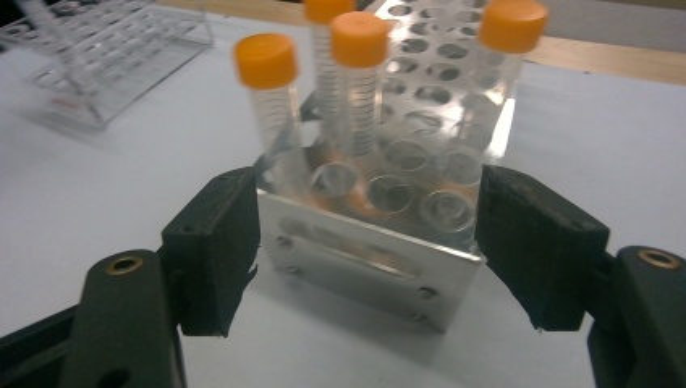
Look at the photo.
range the surface at (120,320) to the metal rack at (385,215): 10 cm
nearest to cam (the surface at (212,325)|the metal rack at (385,215)): The surface at (212,325)
the surface at (347,231) camera depth: 14 cm
the surface at (424,55) z distance from camera: 21 cm
the surface at (424,55) to the surface at (355,29) straight line: 10 cm
the surface at (120,320) observed depth: 5 cm
